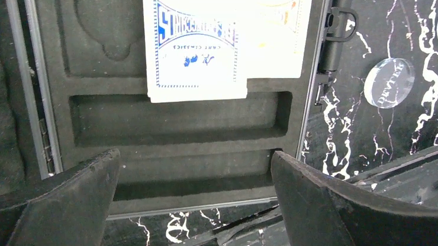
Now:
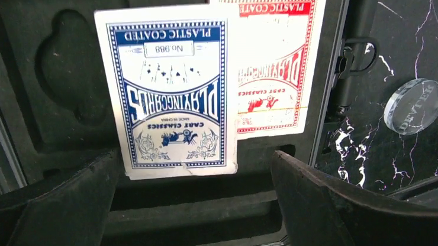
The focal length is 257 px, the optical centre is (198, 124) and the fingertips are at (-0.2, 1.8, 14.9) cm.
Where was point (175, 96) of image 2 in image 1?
[198, 19]
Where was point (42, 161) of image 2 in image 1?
[69, 86]
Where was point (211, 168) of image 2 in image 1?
[224, 91]
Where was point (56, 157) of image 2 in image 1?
[83, 83]
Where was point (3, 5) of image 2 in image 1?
out of view
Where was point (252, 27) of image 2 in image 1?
out of view
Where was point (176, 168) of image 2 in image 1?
[193, 89]
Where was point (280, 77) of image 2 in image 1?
[282, 21]
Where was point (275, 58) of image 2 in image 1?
[278, 2]
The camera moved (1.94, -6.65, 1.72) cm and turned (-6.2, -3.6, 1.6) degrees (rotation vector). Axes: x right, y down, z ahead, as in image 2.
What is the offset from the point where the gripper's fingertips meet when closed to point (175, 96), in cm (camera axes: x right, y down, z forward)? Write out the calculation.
Match in image 1: (198, 19)
Lens distortion: small
With the camera's turn undone = (198, 19) rotated by (6.2, 3.6, -1.6) degrees = (211, -15)
Shift in y = -15 - 96 = -111 px
Pixels from centre = -15 - 124 = -139 px
Depth = (focal length * move down - pixels from centre * move ahead) / shift = (257 * (-6.65) - (-139) * 1.72) / (-111) = (-1709.05 - (-239.08)) / (-111) = -1469.97 / (-111) = 13.2 cm
Right of the camera = (x - centre x) * depth / focal length = (175 - 198) * 13.2 / 257 = -1.2 cm
Down from the camera = (y - centre y) * depth / focal length = (96 - 124) * 13.2 / 257 = -1.4 cm
From the fingertips = (right, down, depth) - fingertips = (-1.2, -1.4, 13.2) - (-0.2, 1.8, 14.9) = (-1.0, -3.2, -1.7) cm
Between the fingers? no
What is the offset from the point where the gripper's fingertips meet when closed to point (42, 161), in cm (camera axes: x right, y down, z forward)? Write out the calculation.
Match in image 1: (69, 86)
Lens distortion: small
With the camera's turn undone = (69, 86) rotated by (6.2, 3.6, -1.6) degrees = (85, 62)
Shift in y = 62 - 161 = -99 px
Pixels from centre = 62 - 124 = -62 px
Depth = (focal length * move down - pixels from centre * move ahead) / shift = (257 * (-6.65) - (-62) * 1.72) / (-99) = (-1709.05 - (-106.64)) / (-99) = -1602.41 / (-99) = 16.2 cm
Right of the camera ~ -10.0 cm
Down from the camera ~ 2.4 cm
From the fingertips = (right, down, depth) - fingertips = (-10.0, 2.4, 16.2) - (-0.2, 1.8, 14.9) = (-9.8, 0.6, 1.3) cm
Between the fingers? no
